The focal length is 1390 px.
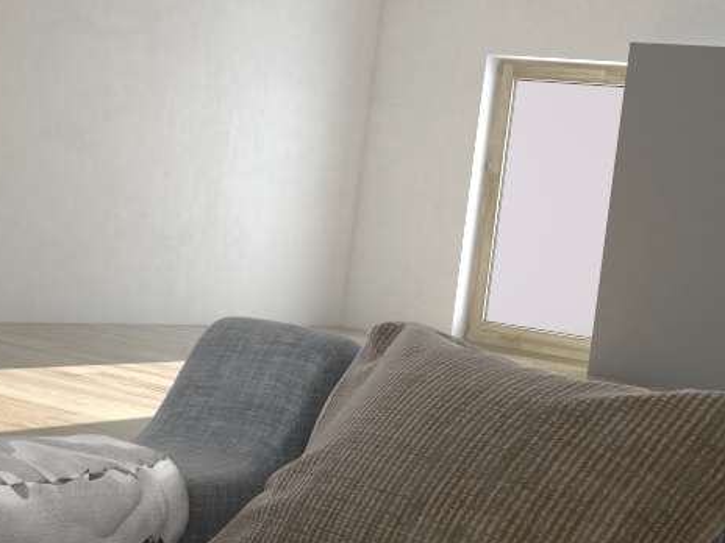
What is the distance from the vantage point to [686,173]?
8833 millimetres

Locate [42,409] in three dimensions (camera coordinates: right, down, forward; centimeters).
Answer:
(-114, 50, 521)

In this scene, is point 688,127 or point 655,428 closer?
point 655,428

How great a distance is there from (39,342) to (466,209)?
3.77 metres

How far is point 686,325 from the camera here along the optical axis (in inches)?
346

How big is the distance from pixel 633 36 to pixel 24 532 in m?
8.67

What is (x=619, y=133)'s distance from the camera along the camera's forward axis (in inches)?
359

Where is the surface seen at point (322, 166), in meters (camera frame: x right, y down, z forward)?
(-0.28, -0.78, 10.31)

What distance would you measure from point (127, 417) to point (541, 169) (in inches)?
213

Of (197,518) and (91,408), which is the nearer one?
(197,518)

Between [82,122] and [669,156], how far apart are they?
3.66m

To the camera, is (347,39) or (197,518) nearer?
(197,518)

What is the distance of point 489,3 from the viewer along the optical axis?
33.2 feet

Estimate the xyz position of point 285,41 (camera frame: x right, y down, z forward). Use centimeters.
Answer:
(-52, -160, 979)

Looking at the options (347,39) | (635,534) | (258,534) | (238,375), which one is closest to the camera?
(635,534)

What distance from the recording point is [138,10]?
8.65 metres

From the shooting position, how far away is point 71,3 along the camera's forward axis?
823 centimetres

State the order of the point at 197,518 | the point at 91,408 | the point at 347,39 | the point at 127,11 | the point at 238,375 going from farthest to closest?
the point at 347,39 → the point at 127,11 → the point at 91,408 → the point at 238,375 → the point at 197,518

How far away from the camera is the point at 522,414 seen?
1.25 metres

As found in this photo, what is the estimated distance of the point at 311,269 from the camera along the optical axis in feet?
34.0

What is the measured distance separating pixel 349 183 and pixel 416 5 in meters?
1.44

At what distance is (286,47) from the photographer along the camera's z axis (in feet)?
32.2

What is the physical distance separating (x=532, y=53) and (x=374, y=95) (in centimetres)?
138
